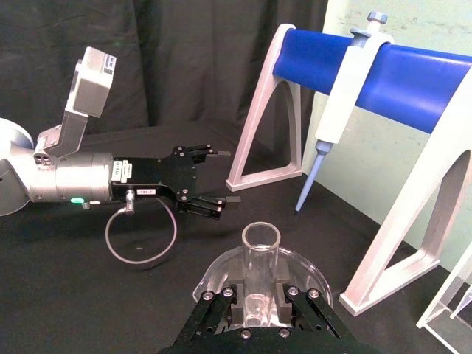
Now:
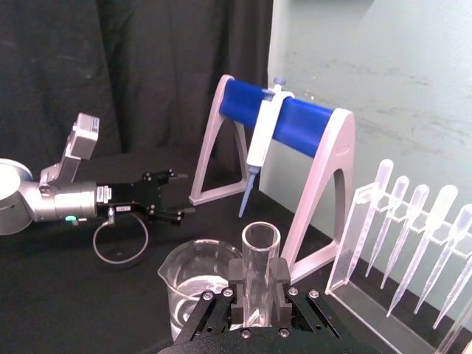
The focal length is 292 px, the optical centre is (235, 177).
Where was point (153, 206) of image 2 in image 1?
[185, 190]
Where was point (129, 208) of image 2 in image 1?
[154, 191]
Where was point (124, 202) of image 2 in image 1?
[147, 183]
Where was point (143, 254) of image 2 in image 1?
[169, 252]
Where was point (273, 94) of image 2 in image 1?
[367, 35]
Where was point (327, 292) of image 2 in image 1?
[420, 324]
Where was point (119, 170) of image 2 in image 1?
[144, 145]
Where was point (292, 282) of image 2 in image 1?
[369, 306]
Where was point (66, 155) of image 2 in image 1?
[66, 109]
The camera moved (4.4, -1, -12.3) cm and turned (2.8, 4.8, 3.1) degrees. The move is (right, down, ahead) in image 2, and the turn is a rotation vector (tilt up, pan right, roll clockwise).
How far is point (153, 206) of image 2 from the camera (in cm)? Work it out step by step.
Same point in image 1: (185, 190)
Lens distortion: small
With the camera's turn undone = (185, 190) rotated by (-2.8, -4.8, -3.1) degrees = (160, 208)
Disparity in x = 160 - 153 = 7 px, too small to triangulate
Depth ≈ 45.3 cm
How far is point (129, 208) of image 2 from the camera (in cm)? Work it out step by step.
Same point in image 1: (154, 191)
Lens distortion: small
With the camera's turn undone = (154, 191) rotated by (-2.8, -4.8, -3.1) degrees = (128, 211)
Disparity in y = 211 - 208 = 3 px, too small to triangulate
Depth ≈ 45.0 cm
